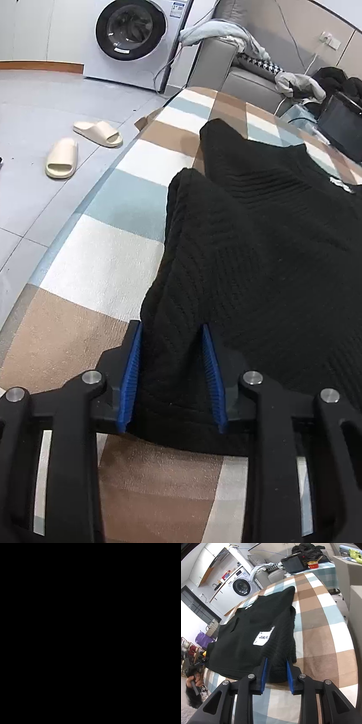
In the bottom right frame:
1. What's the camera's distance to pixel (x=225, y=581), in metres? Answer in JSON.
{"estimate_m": 1.840}
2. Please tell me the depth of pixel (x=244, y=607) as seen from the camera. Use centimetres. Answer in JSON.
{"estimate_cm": 51.3}
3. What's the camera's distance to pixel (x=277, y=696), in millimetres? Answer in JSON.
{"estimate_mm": 133}
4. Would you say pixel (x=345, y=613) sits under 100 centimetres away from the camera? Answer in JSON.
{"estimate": true}
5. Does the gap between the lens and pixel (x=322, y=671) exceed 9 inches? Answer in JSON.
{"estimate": false}
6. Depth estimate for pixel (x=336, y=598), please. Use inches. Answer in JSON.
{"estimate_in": 27.9}
